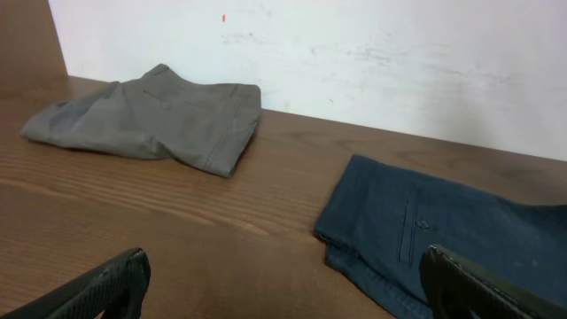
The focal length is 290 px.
Query: What distance is the point at 509,221 from the camera at?
Result: 0.365 meters from the camera.
Query: What distance is the point at 336,50 from the camera at?
Result: 0.540 meters from the camera.
Query: What distance is the point at 525,157 from the camera at?
Result: 0.593 meters from the camera.
Query: What distance is the point at 29,59 from the camera at?
Result: 0.544 meters from the camera.
Query: What distance is the point at 229,258 from the camera at?
Result: 0.289 meters from the camera.
Query: What distance is the point at 328,269 from the camera at?
Result: 0.294 meters from the camera.
Query: Tell me if the point at 362,194 is nearer to the camera than 0.17 meters. Return a boolean.
Result: False
